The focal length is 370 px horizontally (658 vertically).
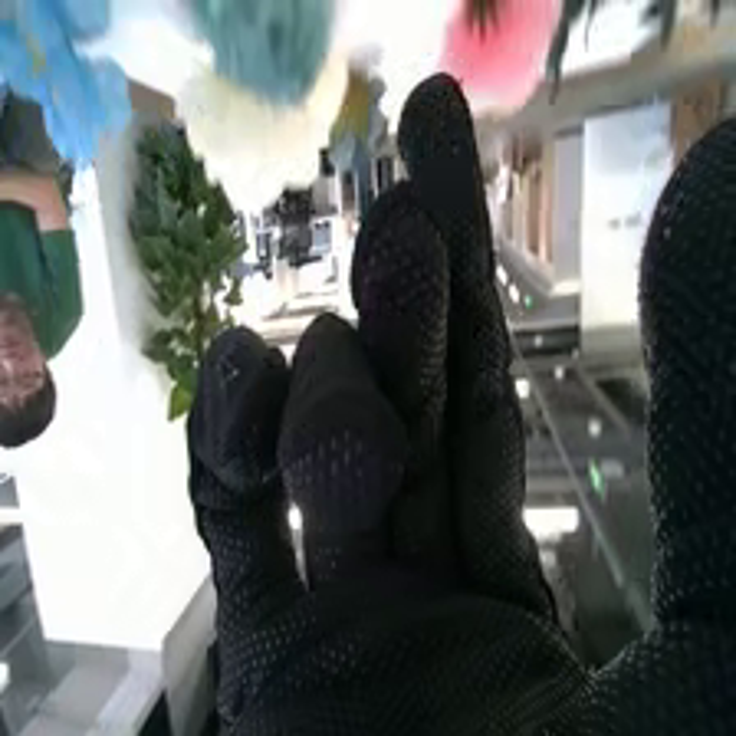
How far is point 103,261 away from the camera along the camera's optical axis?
2710 mm

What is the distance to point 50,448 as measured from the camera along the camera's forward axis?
2.942 m

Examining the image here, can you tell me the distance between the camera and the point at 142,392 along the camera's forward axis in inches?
121.15

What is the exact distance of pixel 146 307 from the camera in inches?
119.14

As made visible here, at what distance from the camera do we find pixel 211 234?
308.2cm

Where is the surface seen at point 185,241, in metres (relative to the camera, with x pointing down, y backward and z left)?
(-0.553, -2.955, 1.491)

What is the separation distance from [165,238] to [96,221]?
1.442ft

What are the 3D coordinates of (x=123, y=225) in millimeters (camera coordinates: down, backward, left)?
(-596, -2797, 1890)

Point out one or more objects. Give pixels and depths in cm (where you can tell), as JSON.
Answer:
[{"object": "leaves", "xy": [179, 248], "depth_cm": 294.9}, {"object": "pink bloom", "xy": [501, 50]}, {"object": "cream bloom", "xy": [264, 139]}]

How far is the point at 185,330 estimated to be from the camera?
3175 mm

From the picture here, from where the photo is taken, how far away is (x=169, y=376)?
324.2cm

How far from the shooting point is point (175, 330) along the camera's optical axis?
312.8 cm
